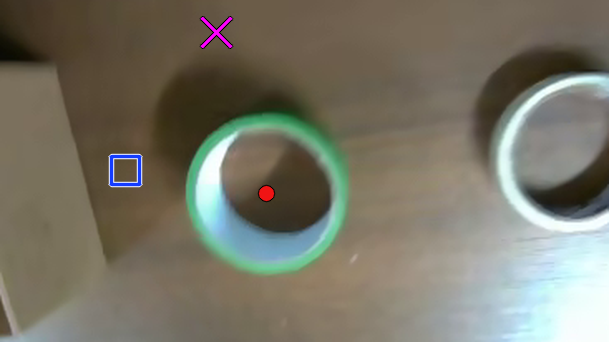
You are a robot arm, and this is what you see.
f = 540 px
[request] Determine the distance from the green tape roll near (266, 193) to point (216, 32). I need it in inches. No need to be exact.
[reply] 4 inches
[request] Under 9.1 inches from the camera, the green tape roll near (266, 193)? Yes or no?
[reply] no
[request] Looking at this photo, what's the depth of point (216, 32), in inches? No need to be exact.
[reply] 13 inches
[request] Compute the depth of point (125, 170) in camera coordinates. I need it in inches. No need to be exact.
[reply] 14 inches
